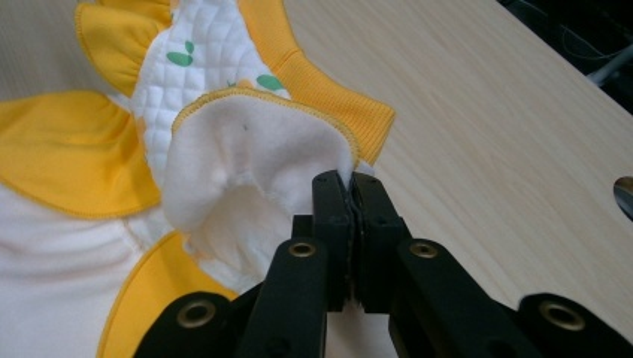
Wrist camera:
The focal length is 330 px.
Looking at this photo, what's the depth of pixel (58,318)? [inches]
The camera sees pixel (58,318) at a depth of 6.5 inches.

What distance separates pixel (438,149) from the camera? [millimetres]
Seen from the camera, pixel (438,149) lies at a depth of 256 millimetres.

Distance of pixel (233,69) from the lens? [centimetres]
The camera is separated from pixel (233,69) by 13.1 centimetres.

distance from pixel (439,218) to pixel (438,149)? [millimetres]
The actual distance between pixel (439,218) and pixel (438,149) is close to 59 millimetres.

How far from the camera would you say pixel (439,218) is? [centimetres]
Pixel (439,218) is at a depth of 22.9 centimetres.

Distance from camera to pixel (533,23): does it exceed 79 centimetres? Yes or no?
yes

